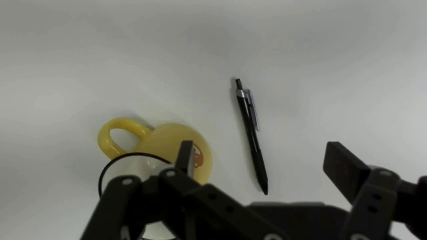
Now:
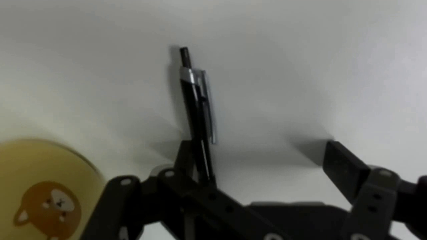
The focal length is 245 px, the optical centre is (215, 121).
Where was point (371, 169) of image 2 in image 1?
on the gripper
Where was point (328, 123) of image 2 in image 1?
[333, 116]
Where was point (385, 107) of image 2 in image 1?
[371, 106]
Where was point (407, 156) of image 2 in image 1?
[393, 138]
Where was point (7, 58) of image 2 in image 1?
[154, 85]
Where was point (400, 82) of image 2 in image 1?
[379, 89]
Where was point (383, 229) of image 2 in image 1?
on the gripper
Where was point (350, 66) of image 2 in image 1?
[343, 81]
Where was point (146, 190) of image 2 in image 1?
on the gripper
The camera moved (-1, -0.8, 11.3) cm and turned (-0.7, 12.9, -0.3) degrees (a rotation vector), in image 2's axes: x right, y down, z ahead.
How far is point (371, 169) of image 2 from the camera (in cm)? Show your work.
In image 1: it moves with the camera, so can't triangulate
Depth ≈ 12.1 cm
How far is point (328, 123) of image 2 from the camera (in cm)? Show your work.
In image 1: (333, 116)
Lens distortion: small
Corrected for the turn = (333, 116) rotated by (0.7, -12.9, 0.3) degrees = (271, 114)
Parallax in x = 271 − 328 = -57 px
Pixels from centre = 271 − 215 = 56 px
Depth = (focal length × move right − pixels from centre × move ahead) / parallax = (245 × (-1) − 56 × 11.3) / (-57) = (-245 − 632.8) / (-57) = -877.8 / (-57) = 15.4 cm
